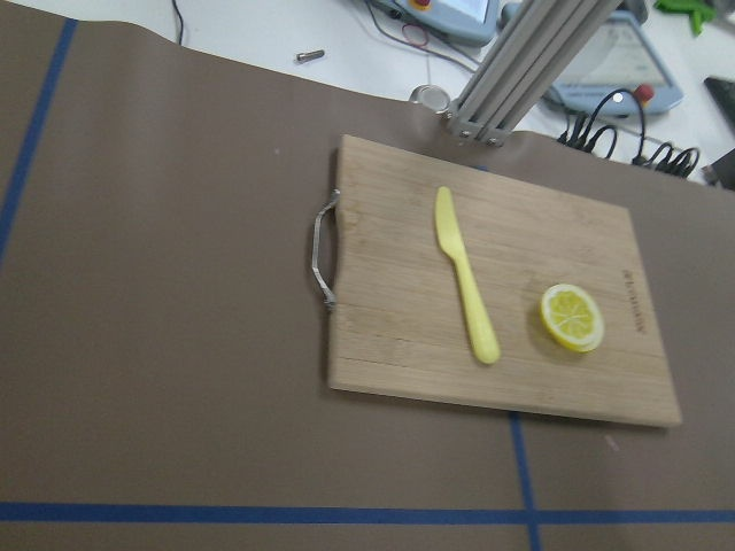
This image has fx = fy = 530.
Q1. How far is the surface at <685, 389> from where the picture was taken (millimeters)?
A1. 525 mm

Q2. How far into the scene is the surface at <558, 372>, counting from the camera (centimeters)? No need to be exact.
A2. 46 cm

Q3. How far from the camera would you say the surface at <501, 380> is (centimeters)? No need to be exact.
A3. 44 cm

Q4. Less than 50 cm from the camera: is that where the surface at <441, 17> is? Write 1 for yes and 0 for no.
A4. 0

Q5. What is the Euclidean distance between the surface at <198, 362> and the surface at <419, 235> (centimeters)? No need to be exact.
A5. 22 cm

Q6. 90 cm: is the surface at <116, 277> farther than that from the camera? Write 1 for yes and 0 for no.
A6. 0

